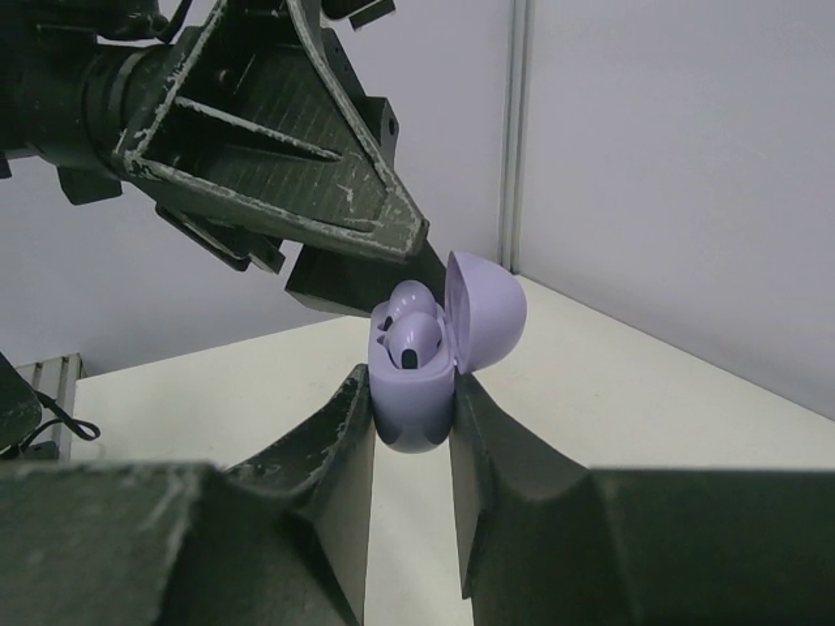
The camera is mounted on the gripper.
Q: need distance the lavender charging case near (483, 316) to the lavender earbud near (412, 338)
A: 1.7 cm.
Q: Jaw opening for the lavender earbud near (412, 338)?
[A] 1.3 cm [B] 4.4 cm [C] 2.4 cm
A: [A] 1.3 cm
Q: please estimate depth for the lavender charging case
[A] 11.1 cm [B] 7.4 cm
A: [A] 11.1 cm
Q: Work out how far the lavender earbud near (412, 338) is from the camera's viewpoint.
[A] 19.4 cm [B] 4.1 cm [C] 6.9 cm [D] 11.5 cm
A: [D] 11.5 cm
